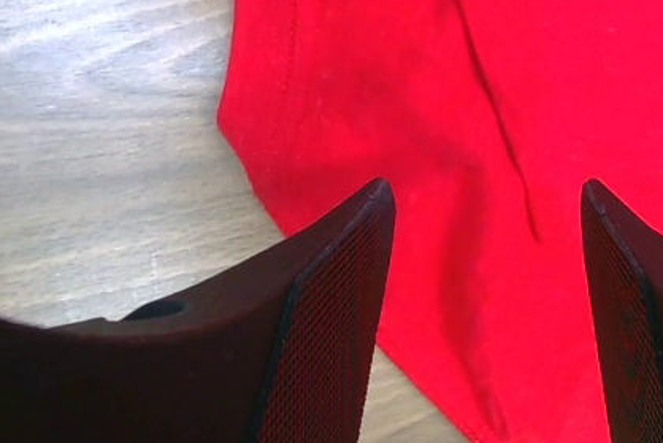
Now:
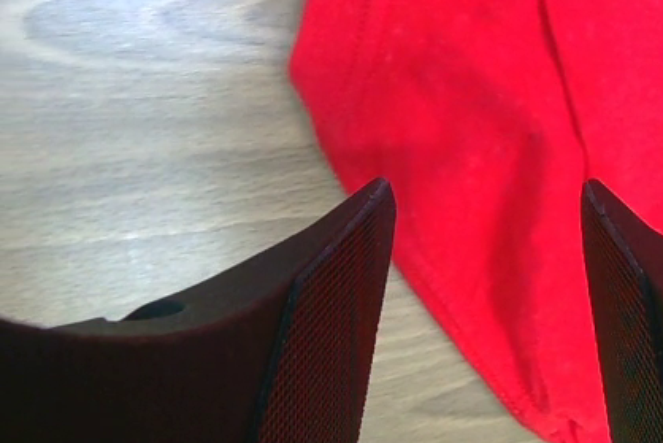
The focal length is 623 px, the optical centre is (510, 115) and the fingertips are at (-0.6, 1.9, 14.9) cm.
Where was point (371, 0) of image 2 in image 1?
[296, 47]
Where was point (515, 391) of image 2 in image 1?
[474, 421]
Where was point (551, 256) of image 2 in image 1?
[498, 285]
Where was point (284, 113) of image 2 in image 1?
[218, 162]
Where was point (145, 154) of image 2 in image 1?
[77, 214]
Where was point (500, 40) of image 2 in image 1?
[429, 77]
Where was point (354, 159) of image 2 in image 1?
[291, 204]
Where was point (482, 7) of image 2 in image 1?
[409, 46]
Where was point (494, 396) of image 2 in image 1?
[453, 427]
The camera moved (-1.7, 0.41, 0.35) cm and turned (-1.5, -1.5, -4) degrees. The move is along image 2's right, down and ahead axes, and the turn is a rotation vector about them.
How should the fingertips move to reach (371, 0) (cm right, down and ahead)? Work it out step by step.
Same point in image 1: (296, 47)
Lens distortion: small
Corrected for the turn = (296, 47) rotated by (1.5, 1.5, 4) degrees = (319, 17)
Shift in x = 319 - 371 = -52 px
Pixels from centre = 319 - 510 = -191 px
Depth = (focal length * move right - pixels from centre * move ahead) / shift = (623 * (-1.7) - (-191) * 0.35) / (-52) = (-1059.1 - (-66.85)) / (-52) = -992.25 / (-52) = 19.1 cm
Right of the camera = (x - centre x) * depth / focal length = (371 - 510) * 19.1 / 623 = -4.3 cm
Down from the camera = (y - centre y) * depth / focal length = (0 - 115) * 19.1 / 623 = -3.5 cm
Offset = (right, down, depth) - fingertips = (-4.3, -3.5, 19.1) - (-0.6, 1.9, 14.9) = (-3.7, -5.4, 4.2) cm
Between the fingers? no
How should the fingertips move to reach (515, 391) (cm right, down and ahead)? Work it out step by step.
Same point in image 1: (474, 421)
Lens distortion: small
Corrected for the turn = (474, 421) rotated by (1.5, 1.5, 4) degrees = (470, 398)
Shift in x = 470 - 515 = -45 px
Pixels from centre = 470 - 510 = -40 px
Depth = (focal length * move right - pixels from centre * move ahead) / shift = (623 * (-1.7) - (-40) * 0.35) / (-45) = (-1059.1 - (-14)) / (-45) = -1045.1 / (-45) = 23.2 cm
Right of the camera = (x - centre x) * depth / focal length = (515 - 510) * 23.2 / 623 = 0.2 cm
Down from the camera = (y - centre y) * depth / focal length = (391 - 115) * 23.2 / 623 = 10.3 cm
Offset = (right, down, depth) - fingertips = (0.2, 10.3, 23.2) - (-0.6, 1.9, 14.9) = (0.8, 8.4, 8.3) cm
Between the fingers? no
